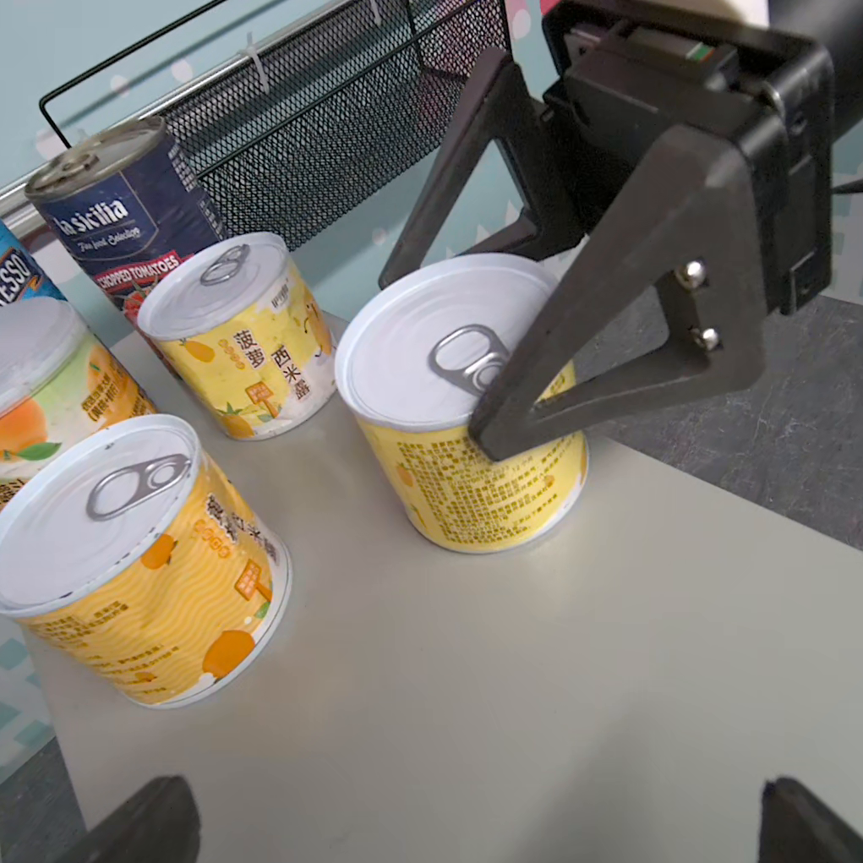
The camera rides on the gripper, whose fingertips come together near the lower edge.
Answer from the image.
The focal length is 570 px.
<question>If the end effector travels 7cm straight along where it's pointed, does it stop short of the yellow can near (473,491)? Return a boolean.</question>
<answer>True</answer>
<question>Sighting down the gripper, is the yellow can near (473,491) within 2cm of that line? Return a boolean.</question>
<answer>True</answer>
